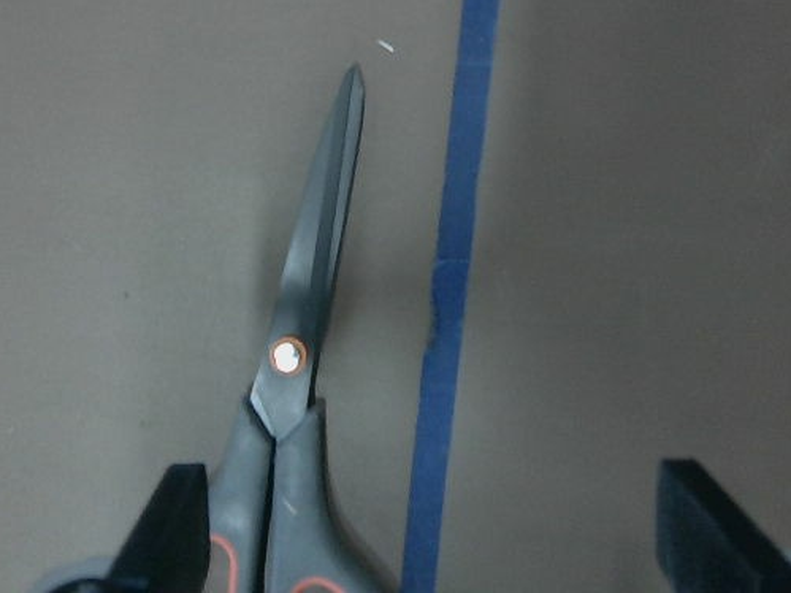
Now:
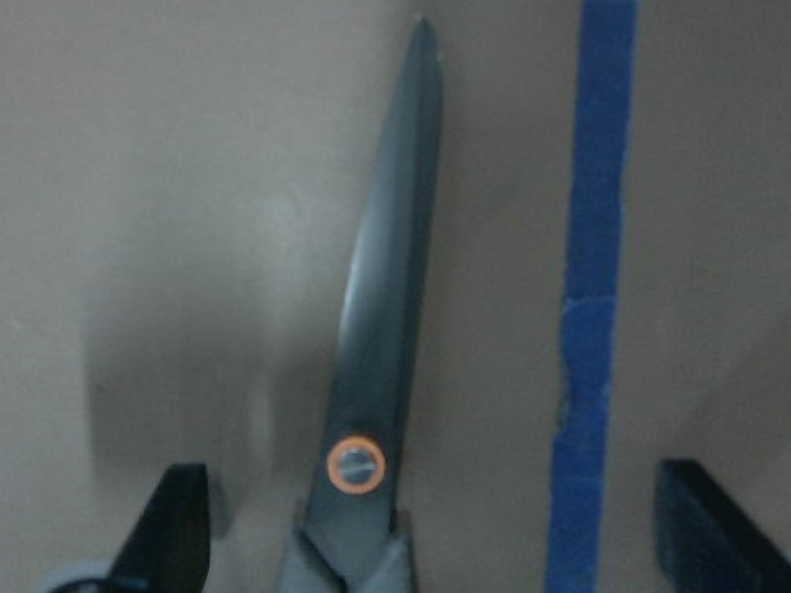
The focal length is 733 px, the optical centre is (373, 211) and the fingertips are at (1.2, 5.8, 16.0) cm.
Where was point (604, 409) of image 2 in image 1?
[459, 337]
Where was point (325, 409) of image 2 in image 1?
[271, 317]
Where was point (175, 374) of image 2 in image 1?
[177, 290]
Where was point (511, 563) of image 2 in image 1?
[390, 441]
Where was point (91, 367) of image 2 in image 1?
[123, 280]
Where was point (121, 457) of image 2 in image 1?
[137, 344]
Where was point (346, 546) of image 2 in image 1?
[278, 412]
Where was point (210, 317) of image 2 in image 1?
[204, 253]
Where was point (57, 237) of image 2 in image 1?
[110, 190]
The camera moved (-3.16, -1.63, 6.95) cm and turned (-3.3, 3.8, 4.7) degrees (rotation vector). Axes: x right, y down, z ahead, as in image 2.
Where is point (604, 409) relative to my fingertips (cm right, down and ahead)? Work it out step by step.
In image 1: (459, 337)
Lens distortion: small
Without the rotation = (459, 337) rotated by (3.3, -3.8, -4.7) degrees = (418, 288)
Disparity in x = 418 - 604 = -186 px
Pixels from centre = 418 - 373 = 45 px
Depth = (focal length · move right - pixels from centre · move ahead) / disparity = (733 · (-3.16) - 45 · 6.95) / (-186) = (-2316.28 - 312.75) / (-186) = -2629.03 / (-186) = 14.1 cm
Right of the camera = (x - centre x) · depth / focal length = (604 - 373) · 14.1 / 733 = 4.4 cm
Down from the camera = (y - centre y) · depth / focal length = (409 - 211) · 14.1 / 733 = 3.8 cm
Offset = (right, down, depth) - fingertips = (4.4, 3.8, 14.1) - (1.2, 5.8, 16.0) = (3.2, -2.0, -1.9) cm
Between the fingers? no
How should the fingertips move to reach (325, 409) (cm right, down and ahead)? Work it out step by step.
In image 1: (271, 317)
Lens distortion: small
Without the rotation = (271, 317) rotated by (3.3, -3.8, -4.7) degrees = (229, 285)
Disparity in y = 285 - 409 = -124 px
Pixels from centre = 285 - 211 = 74 px
Depth = (focal length · move down - pixels from centre · move ahead) / disparity = (733 · (-1.63) - 74 · 6.95) / (-124) = (-1194.79 - 514.3) / (-124) = -1709.09 / (-124) = 13.8 cm
Right of the camera = (x - centre x) · depth / focal length = (325 - 373) · 13.8 / 733 = -0.9 cm
Down from the camera = (y - centre y) · depth / focal length = (409 - 211) · 13.8 / 733 = 3.7 cm
Offset = (right, down, depth) - fingertips = (-0.9, 3.7, 13.8) - (1.2, 5.8, 16.0) = (-2.1, -2.1, -2.2) cm
Between the fingers? no
